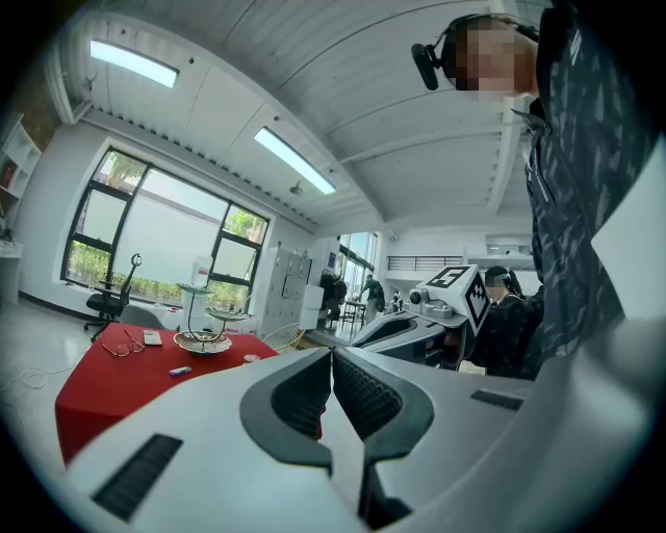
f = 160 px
**Question:** Point <425, 184> is how far from the camera, in meters? Just the number.
**Answer:** 2.01

**Question:** Ranking point <299, 262> and point <428, 262> by distance from the camera, which comes out farther?
**Answer:** point <428, 262>

**Question:** Give me the range from the camera to point <295, 232>. [meters] Just the number.
**Answer:** 3.70

**Question:** which is deeper point <279, 220> or point <186, 224>
**Answer:** point <279, 220>

